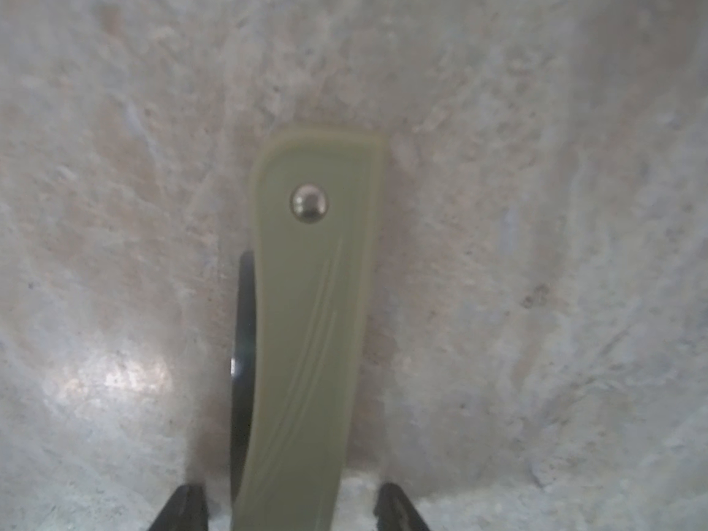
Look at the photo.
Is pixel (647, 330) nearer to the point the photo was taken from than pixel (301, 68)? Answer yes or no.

no

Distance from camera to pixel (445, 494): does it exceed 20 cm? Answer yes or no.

no

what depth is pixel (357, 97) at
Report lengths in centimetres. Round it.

7 cm

